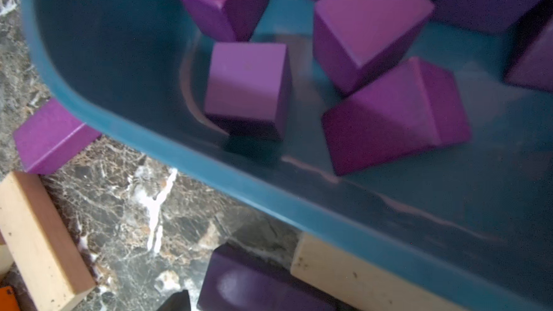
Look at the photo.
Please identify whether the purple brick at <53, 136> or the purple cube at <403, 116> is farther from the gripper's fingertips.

the purple brick

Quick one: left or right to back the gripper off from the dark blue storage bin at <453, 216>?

left

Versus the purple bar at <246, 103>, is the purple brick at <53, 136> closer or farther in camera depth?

farther

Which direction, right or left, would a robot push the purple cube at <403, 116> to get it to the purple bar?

left

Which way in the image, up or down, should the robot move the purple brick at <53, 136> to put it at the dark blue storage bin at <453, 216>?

down

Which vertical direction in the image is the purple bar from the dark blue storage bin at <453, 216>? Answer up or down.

up

